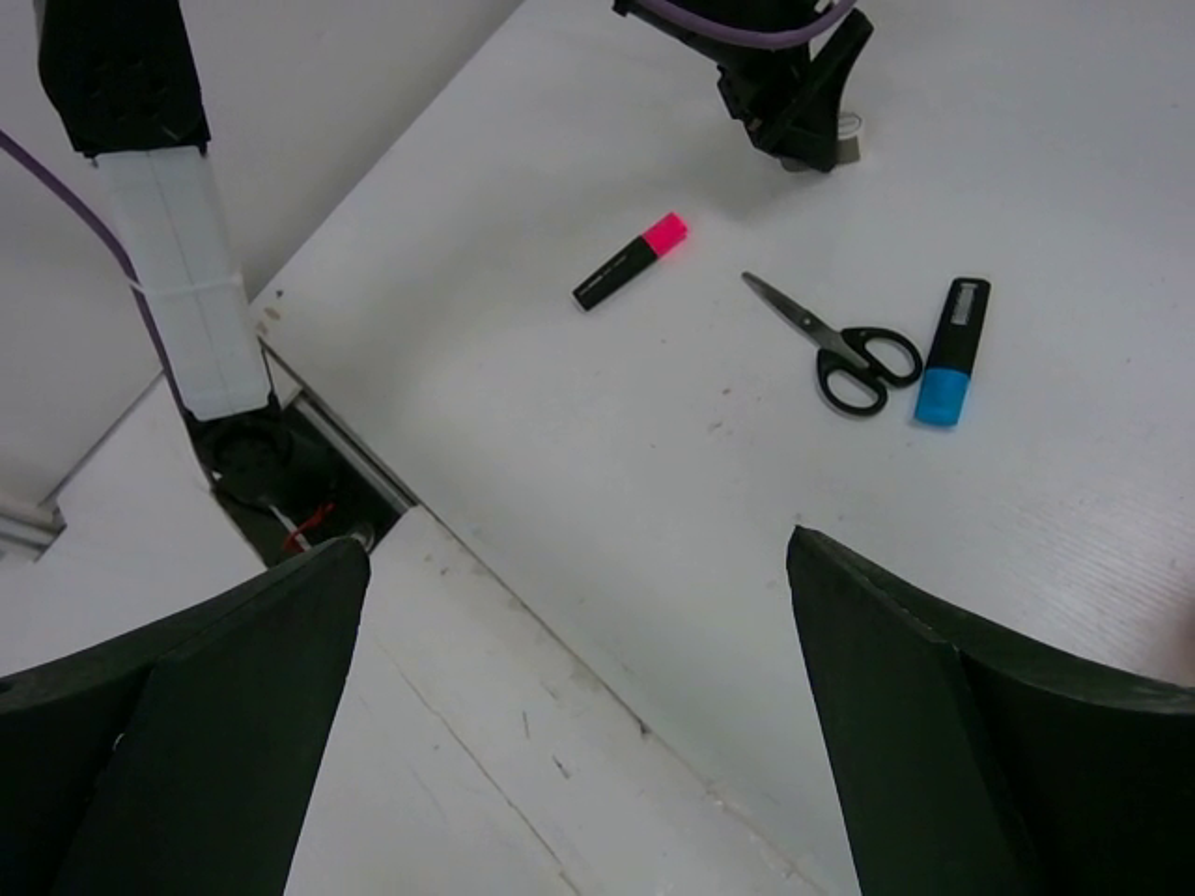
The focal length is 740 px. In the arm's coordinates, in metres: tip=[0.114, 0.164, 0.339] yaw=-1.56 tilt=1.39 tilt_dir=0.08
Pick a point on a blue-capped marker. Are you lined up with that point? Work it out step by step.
Blue-capped marker: pixel (960, 327)
Spot straight below the gripper: (814, 741)
Offset right in the picture: about 0.129 m
Offset up in the picture: about 0.236 m
Picture right, in the arm's axes = (cos(yaw), sin(yaw)) = (cos(-1.56), sin(-1.56)) = (0.011, -1.000)
Picture up, in the arm's axes = (-sin(yaw), cos(yaw)) = (1.000, 0.011)
Move = offset right * picture right + offset up * picture up = 0.129 * (0.011, -1.000) + 0.236 * (1.000, 0.011) = (0.237, -0.126) m
Goal = tip + move = (0.114, 0.164) + (0.237, -0.126) = (0.351, 0.038) m
Distance to move = sqrt(0.237^2 + (-0.126)^2) = 0.268 m
Lined up (within 0.02 m)? 0.268 >= 0.02, so no
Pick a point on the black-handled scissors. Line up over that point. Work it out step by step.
Black-handled scissors: pixel (844, 353)
Spot straight below the gripper: (814, 741)
Offset right in the picture: about 0.058 m
Offset up in the picture: about 0.241 m
Picture right, in the arm's axes = (cos(yaw), sin(yaw)) = (cos(-1.56), sin(-1.56)) = (0.011, -1.000)
Picture up, in the arm's axes = (-sin(yaw), cos(yaw)) = (1.000, 0.011)
Move = offset right * picture right + offset up * picture up = 0.058 * (0.011, -1.000) + 0.241 * (1.000, 0.011) = (0.242, -0.055) m
Goal = tip + move = (0.114, 0.164) + (0.242, -0.055) = (0.356, 0.109) m
Distance to move = sqrt(0.242^2 + (-0.055)^2) = 0.248 m
Lined up before moving (within 0.02 m)? 0.248 >= 0.02, so no
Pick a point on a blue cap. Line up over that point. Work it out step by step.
Blue cap: pixel (943, 387)
Spot straight below the gripper: (814, 741)
Offset right in the picture: about 0.110 m
Offset up in the picture: about 0.195 m
Picture right, in the arm's axes = (cos(yaw), sin(yaw)) = (cos(-1.56), sin(-1.56)) = (0.011, -1.000)
Picture up, in the arm's axes = (-sin(yaw), cos(yaw)) = (1.000, 0.011)
Move = offset right * picture right + offset up * picture up = 0.110 * (0.011, -1.000) + 0.195 * (1.000, 0.011) = (0.196, -0.108) m
Goal = tip + move = (0.114, 0.164) + (0.196, -0.108) = (0.310, 0.056) m
Distance to move = sqrt(0.196^2 + (-0.108)^2) = 0.224 m
Lined up before moving (within 0.02 m)? 0.224 >= 0.02, so no
